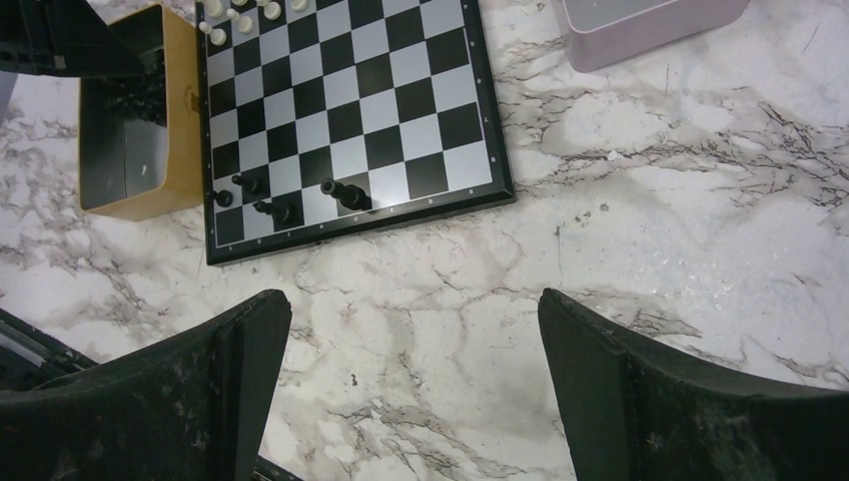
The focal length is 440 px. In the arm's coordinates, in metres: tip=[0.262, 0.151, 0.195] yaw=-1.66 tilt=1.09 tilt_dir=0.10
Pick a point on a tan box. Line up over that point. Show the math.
Tan box: at (139, 155)
Where the gripper would land: (503, 312)
Error right in the image ~ -0.377 m
Error up in the image ~ 0.168 m
Image right, in the arm's axes = (cos(yaw), sin(yaw)) = (cos(-1.66), sin(-1.66)) = (-0.089, -0.996)
Image up, in the arm's axes = (-sin(yaw), cos(yaw)) = (0.996, -0.089)
Move = error right * image right + error up * image up = -0.377 * (-0.089, -0.996) + 0.168 * (0.996, -0.089) = (0.201, 0.361) m
Goal = tip + move = (0.262, 0.151) + (0.201, 0.361) = (0.463, 0.512) m
Length of the move = sqrt(0.201**2 + 0.361**2) = 0.413 m
Lined up already (within 0.02 m)? 0.413 >= 0.02, so no
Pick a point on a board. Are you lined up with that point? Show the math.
Board: at (348, 92)
Where the gripper would land: (503, 312)
Error right in the image ~ -0.118 m
Error up in the image ~ 0.182 m
Image right, in the arm's axes = (cos(yaw), sin(yaw)) = (cos(-1.66), sin(-1.66)) = (-0.089, -0.996)
Image up, in the arm's axes = (-sin(yaw), cos(yaw)) = (0.996, -0.089)
Move = error right * image right + error up * image up = -0.118 * (-0.089, -0.996) + 0.182 * (0.996, -0.089) = (0.192, 0.101) m
Goal = tip + move = (0.262, 0.151) + (0.192, 0.101) = (0.454, 0.252) m
Length of the move = sqrt(0.192**2 + 0.101**2) = 0.217 m
Lined up (within 0.02 m)? 0.217 >= 0.02, so no
